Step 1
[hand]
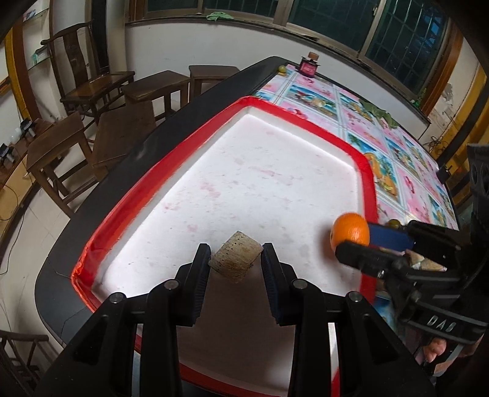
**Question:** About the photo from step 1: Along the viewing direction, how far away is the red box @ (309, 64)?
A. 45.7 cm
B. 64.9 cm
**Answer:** A

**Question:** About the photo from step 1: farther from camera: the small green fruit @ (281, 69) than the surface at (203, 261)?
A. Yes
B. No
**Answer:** A

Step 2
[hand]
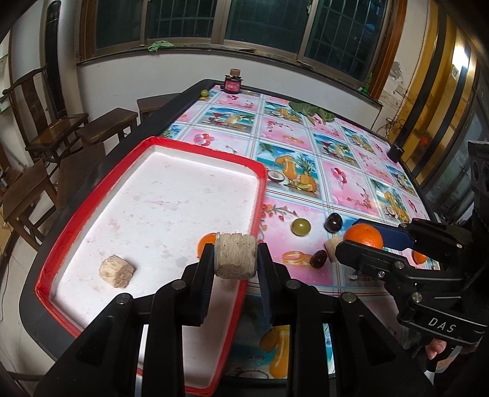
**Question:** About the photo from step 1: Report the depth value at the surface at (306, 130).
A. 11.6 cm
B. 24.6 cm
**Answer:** B

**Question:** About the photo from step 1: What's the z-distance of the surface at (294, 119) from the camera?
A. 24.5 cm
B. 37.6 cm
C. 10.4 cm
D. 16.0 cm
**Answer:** A

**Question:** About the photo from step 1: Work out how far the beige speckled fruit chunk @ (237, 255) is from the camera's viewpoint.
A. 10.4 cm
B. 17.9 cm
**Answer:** A

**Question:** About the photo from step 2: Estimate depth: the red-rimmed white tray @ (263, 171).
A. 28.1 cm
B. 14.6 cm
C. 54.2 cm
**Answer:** A

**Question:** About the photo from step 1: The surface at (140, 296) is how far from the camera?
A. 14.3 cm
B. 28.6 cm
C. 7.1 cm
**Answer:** C

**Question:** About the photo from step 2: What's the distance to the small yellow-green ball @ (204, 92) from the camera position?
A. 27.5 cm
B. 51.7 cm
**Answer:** B

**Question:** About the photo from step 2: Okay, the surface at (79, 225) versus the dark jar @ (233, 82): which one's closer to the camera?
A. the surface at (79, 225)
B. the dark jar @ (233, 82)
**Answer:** A

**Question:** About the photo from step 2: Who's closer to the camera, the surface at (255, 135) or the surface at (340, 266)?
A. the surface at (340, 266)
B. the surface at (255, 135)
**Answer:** A

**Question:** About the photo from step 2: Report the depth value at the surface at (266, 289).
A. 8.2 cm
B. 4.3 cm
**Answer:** A

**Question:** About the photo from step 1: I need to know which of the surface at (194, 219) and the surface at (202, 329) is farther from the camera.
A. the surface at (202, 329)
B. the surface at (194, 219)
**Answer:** B

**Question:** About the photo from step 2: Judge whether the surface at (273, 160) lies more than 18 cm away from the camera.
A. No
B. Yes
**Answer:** B

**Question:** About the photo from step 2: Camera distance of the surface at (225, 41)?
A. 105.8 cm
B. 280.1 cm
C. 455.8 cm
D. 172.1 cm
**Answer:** A

